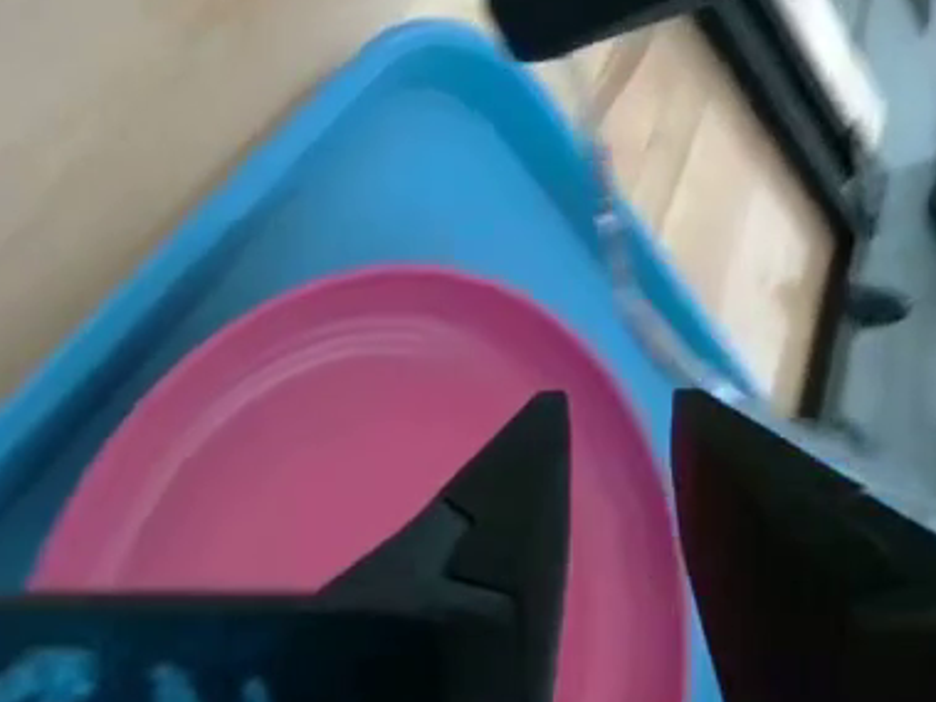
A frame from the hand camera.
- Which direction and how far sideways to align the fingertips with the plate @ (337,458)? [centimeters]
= left by 7.1
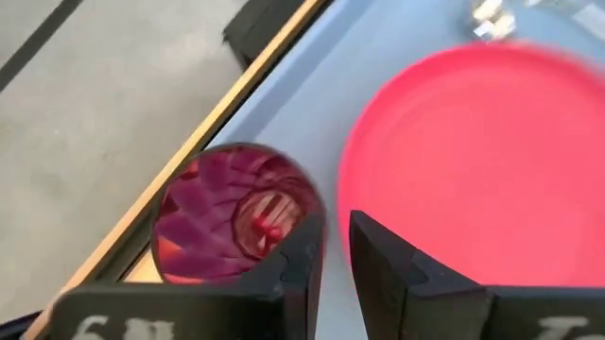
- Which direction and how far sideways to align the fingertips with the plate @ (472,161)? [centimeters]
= right by 12.0
